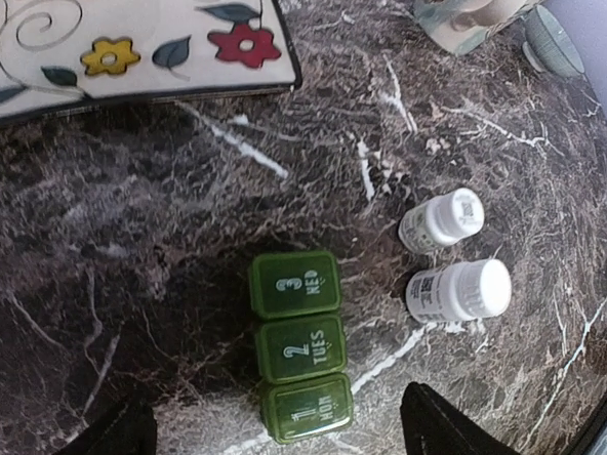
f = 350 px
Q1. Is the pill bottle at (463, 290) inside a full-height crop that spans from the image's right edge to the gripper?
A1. Yes.

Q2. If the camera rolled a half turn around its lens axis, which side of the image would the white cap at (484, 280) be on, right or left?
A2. Left.

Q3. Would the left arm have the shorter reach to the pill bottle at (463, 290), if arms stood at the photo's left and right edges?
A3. No.

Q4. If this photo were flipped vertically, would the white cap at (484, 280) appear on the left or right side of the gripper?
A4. Right.

